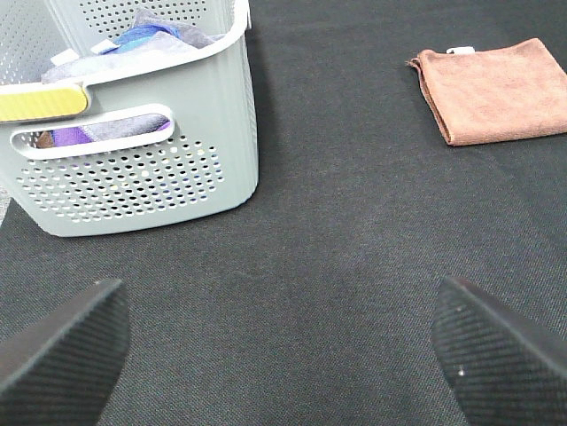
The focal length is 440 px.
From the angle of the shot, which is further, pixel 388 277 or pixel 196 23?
pixel 196 23

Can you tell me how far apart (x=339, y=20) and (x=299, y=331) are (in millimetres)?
479

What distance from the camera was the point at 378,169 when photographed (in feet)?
1.511

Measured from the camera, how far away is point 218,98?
323 mm

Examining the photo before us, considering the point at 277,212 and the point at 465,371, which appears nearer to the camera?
the point at 465,371

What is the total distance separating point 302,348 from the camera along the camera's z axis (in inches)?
13.69

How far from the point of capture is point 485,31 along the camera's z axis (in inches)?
23.74

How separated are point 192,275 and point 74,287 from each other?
10.8 centimetres

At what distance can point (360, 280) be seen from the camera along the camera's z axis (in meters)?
0.381

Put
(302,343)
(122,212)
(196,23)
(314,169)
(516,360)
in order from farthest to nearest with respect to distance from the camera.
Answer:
(196,23), (314,169), (122,212), (302,343), (516,360)

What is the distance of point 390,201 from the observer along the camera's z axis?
43.1 cm

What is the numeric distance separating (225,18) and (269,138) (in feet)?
0.581

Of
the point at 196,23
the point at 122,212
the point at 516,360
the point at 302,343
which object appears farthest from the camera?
the point at 196,23

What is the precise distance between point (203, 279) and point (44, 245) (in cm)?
16.9

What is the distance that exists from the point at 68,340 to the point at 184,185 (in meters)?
0.307

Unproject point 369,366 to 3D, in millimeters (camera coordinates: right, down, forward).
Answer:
(67, 132, 336)

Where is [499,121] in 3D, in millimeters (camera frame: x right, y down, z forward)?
(231, -77, 470)

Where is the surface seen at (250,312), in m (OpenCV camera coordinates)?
(-0.027, 0.101, 0.370)

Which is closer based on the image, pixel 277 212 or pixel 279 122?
pixel 277 212

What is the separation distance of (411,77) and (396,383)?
14.78 inches

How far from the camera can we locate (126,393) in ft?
1.104

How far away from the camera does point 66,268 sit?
414 millimetres

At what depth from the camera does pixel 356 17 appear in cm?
65.6
